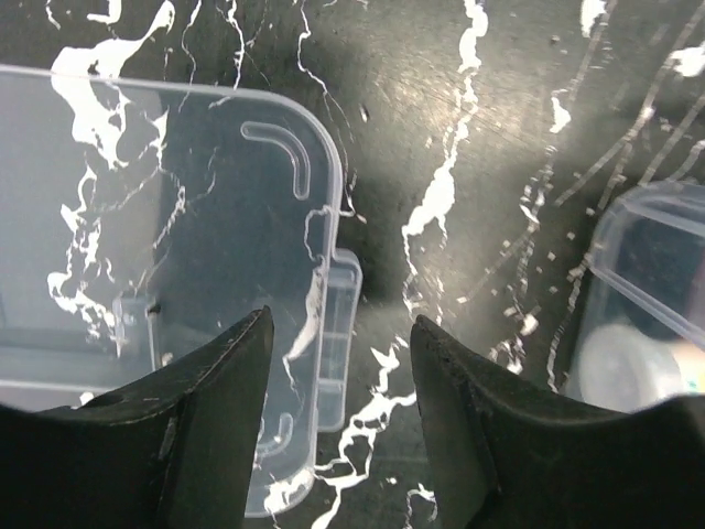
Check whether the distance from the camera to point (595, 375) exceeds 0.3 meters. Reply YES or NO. NO
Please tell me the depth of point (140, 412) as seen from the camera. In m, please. 0.065
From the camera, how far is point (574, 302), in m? 0.178
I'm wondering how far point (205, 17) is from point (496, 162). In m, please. 0.111
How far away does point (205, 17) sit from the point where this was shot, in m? 0.138
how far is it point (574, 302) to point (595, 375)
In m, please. 0.030
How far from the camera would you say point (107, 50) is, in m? 0.141
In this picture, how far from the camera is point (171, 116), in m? 0.149
